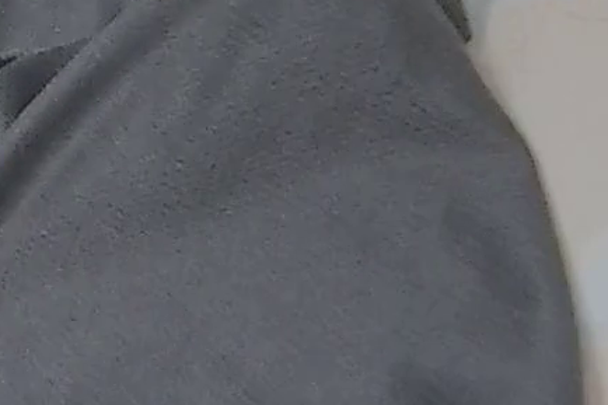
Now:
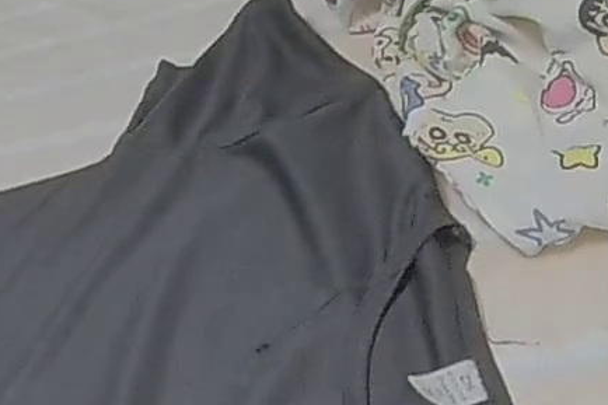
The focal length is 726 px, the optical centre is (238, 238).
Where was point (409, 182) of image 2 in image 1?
out of view
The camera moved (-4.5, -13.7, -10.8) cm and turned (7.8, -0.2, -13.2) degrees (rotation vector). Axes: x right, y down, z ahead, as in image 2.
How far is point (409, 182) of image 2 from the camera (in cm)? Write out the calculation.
Match in image 1: out of view, so can't triangulate
Depth by eye ≈ 37.5 cm
